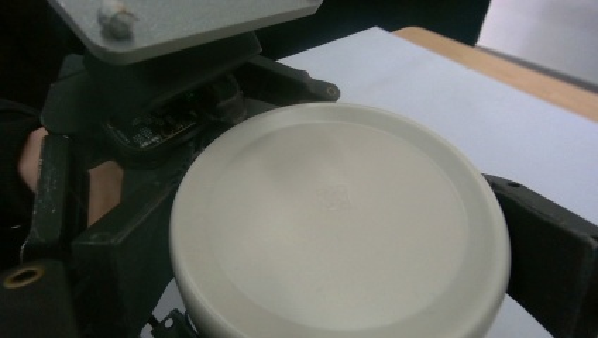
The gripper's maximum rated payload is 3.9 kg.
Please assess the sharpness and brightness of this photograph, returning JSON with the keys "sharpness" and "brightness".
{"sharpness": "slightly soft", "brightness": "somewhat dim"}
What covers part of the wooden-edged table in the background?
A white sheet, resembling paper.
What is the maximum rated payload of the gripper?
3.9 kg
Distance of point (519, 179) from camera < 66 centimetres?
Yes.
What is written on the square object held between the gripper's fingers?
The held object is round, not square.
